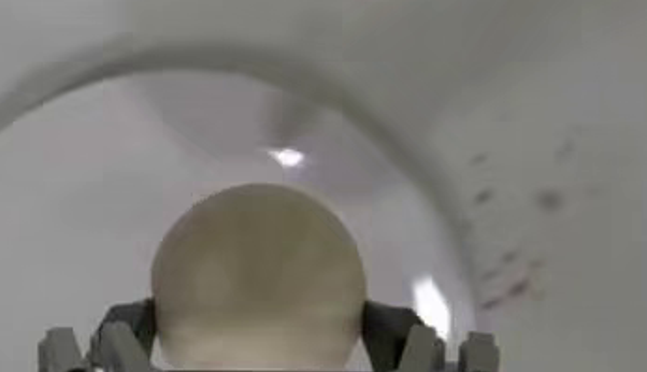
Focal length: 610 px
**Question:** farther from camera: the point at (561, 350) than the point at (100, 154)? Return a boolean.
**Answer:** true

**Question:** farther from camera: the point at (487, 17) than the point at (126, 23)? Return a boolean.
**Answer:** true

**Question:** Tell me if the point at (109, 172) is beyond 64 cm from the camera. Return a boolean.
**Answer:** false

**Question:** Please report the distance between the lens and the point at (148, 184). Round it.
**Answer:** 32 cm

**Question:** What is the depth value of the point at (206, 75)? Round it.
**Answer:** 31 cm

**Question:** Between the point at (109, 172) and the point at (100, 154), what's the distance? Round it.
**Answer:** 1 cm

